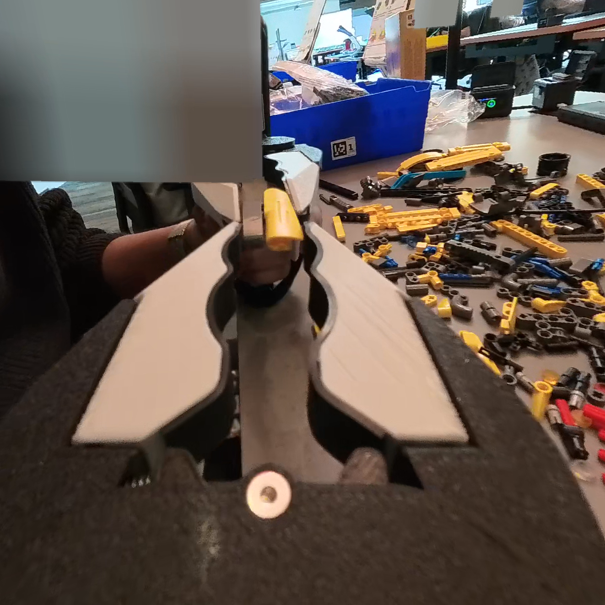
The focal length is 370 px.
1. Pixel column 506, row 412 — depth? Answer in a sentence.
The depth of pixel column 506, row 412 is 7.3 centimeters.
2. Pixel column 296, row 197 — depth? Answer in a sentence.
The depth of pixel column 296, row 197 is 16.2 centimeters.
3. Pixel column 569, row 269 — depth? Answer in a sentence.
The depth of pixel column 569, row 269 is 28.2 centimeters.
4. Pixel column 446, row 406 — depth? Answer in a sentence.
The depth of pixel column 446, row 406 is 7.4 centimeters.
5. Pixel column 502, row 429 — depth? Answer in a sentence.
The depth of pixel column 502, row 429 is 7.1 centimeters.
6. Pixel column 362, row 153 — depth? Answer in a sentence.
The depth of pixel column 362, row 153 is 58.3 centimeters.
